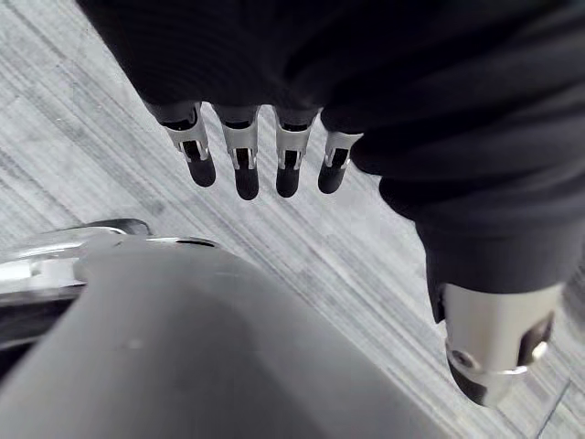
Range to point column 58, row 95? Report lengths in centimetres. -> 48.5
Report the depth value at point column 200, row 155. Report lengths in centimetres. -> 15.0
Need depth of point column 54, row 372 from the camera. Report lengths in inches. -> 6.2
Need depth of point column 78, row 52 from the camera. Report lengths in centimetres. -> 49.4
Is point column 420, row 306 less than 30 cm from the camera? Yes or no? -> no
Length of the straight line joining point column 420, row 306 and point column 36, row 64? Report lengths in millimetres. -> 882
